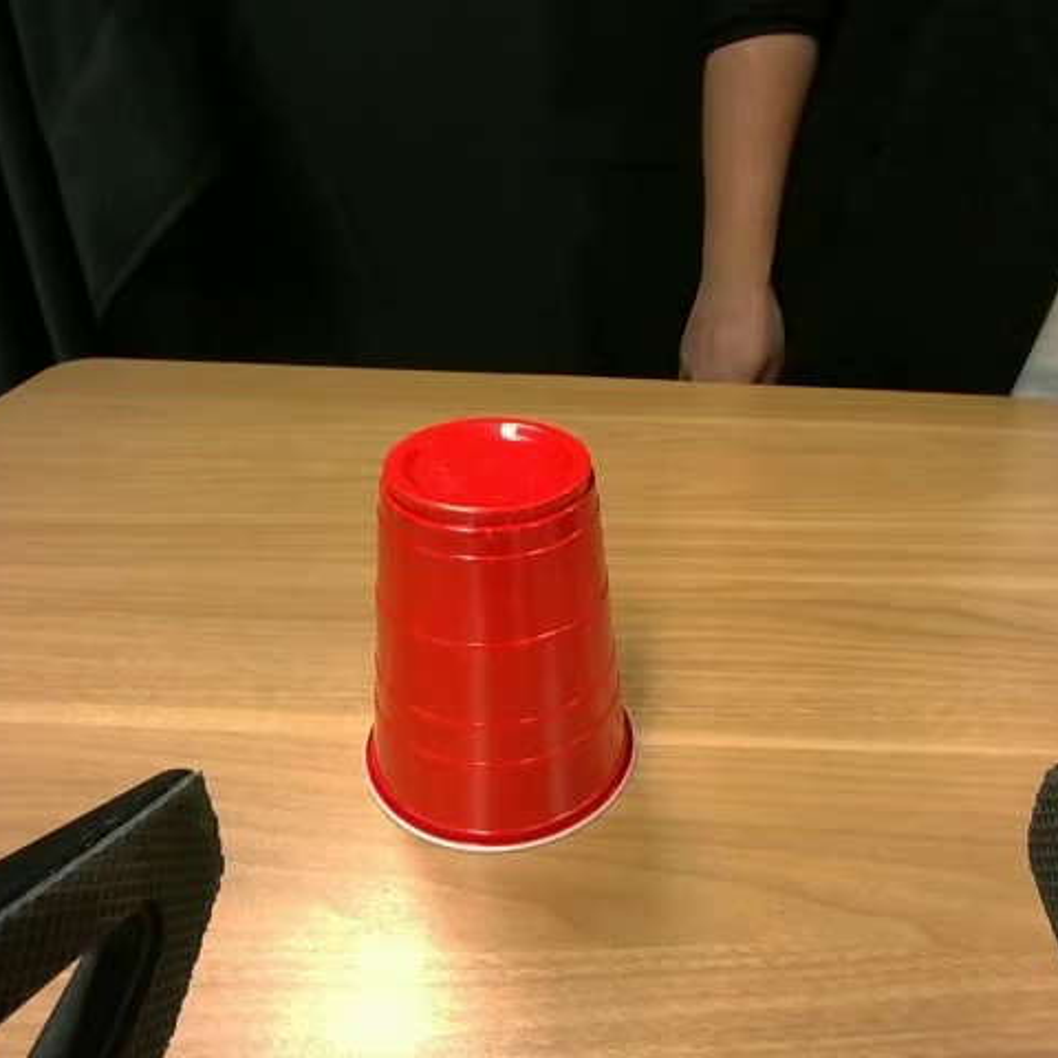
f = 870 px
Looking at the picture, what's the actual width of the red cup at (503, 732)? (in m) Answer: 0.070
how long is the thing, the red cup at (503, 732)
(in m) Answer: 0.134
